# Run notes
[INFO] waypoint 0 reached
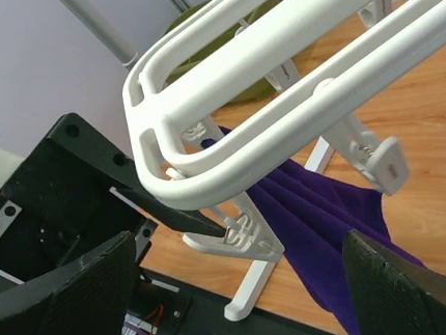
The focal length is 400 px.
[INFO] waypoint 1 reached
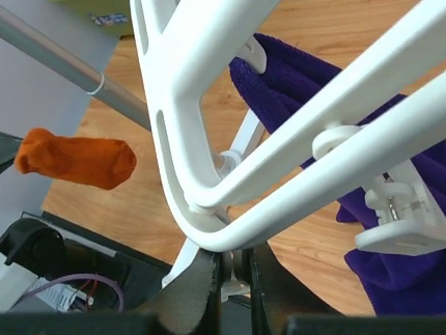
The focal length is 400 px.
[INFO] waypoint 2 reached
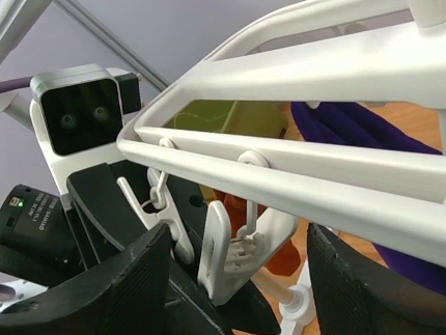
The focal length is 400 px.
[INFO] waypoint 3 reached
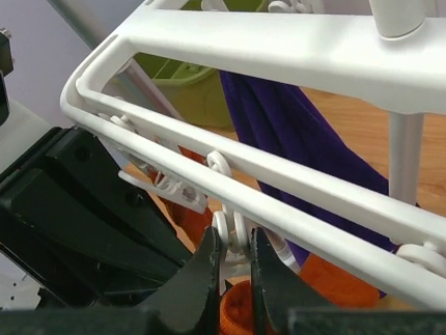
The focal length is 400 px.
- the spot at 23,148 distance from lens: 18.8 cm
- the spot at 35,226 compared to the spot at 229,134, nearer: the spot at 35,226
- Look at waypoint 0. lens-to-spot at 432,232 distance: 51.3 cm
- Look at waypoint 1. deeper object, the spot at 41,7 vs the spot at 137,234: the spot at 41,7
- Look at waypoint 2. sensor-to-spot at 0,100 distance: 34.5 cm
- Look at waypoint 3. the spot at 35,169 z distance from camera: 17.8 cm
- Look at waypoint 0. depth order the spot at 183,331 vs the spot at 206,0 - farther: the spot at 206,0
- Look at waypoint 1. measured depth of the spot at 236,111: 63.4 cm
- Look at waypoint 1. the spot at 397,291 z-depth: 37.5 cm
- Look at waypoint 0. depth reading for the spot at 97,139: 23.9 cm
